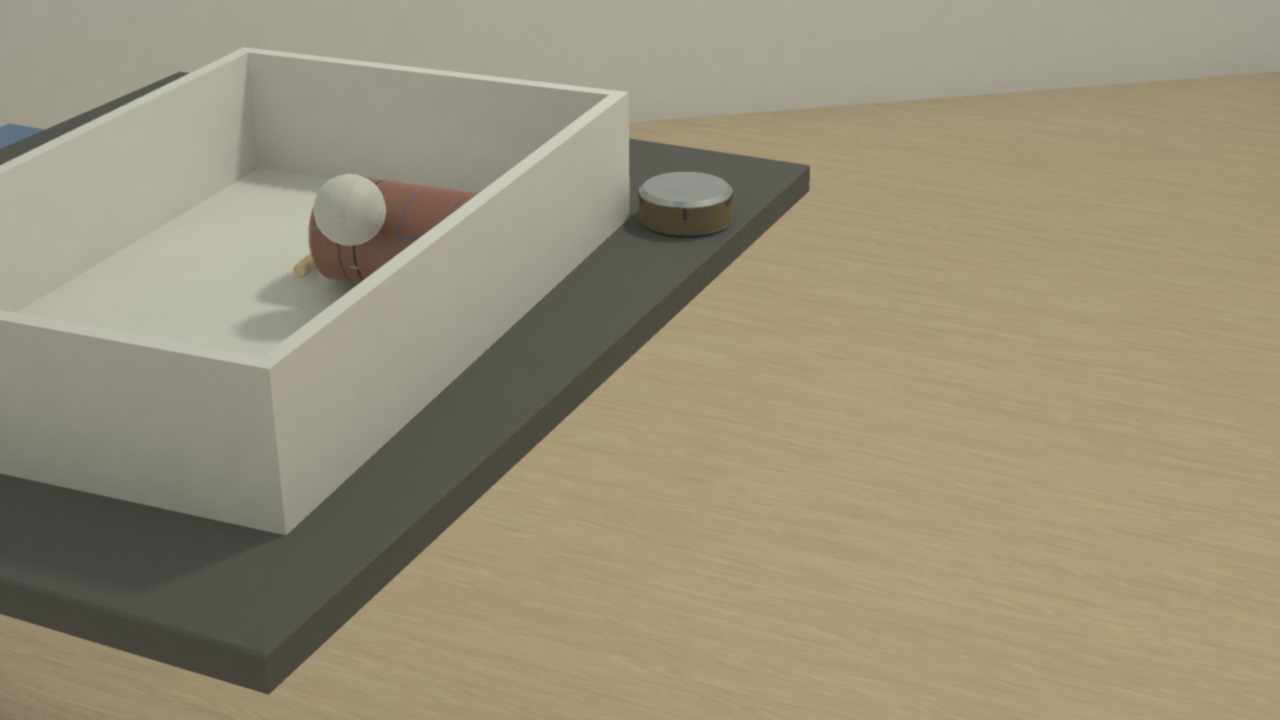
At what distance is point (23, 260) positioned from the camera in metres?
1.50

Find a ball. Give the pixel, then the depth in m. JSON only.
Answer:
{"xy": [349, 209], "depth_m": 1.434}

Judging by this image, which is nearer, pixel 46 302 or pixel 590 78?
pixel 46 302

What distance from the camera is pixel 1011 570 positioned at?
2.71 meters

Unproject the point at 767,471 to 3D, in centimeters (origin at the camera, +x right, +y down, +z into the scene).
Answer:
(20.7, 18.1, 298.4)

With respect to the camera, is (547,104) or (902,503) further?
(902,503)

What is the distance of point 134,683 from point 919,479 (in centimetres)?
125.4

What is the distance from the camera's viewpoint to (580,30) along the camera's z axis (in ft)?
14.60

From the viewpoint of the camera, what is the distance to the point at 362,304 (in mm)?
1238

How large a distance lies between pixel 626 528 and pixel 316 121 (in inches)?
47.51

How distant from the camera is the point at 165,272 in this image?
1.57 m

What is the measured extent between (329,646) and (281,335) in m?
1.17

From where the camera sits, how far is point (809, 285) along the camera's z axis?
3662mm

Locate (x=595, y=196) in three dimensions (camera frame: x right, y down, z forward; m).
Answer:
(-0.039, -0.143, 1.605)

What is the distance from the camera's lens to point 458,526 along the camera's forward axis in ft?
9.30

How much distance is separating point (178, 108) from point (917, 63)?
3.27 metres

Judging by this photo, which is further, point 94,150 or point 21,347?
point 94,150

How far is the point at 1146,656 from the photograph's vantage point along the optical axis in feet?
8.26
